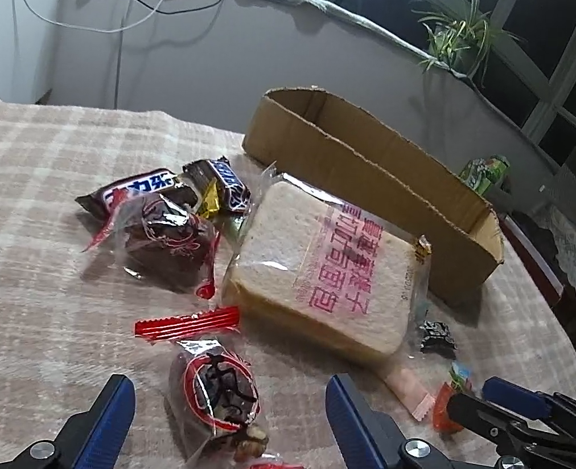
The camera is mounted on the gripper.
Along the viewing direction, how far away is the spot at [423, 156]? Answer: approximately 40.0 centimeters
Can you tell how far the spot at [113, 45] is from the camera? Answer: approximately 56.7 centimeters
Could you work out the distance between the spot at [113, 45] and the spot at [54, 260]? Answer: approximately 61.3 centimeters
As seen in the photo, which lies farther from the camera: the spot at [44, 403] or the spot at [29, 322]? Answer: the spot at [29, 322]
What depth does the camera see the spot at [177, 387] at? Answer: approximately 11.8 centimeters
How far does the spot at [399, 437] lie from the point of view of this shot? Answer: approximately 7.5 centimeters
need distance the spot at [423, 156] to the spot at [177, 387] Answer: approximately 38.3 centimeters
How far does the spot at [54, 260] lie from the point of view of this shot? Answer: approximately 15.6 centimeters
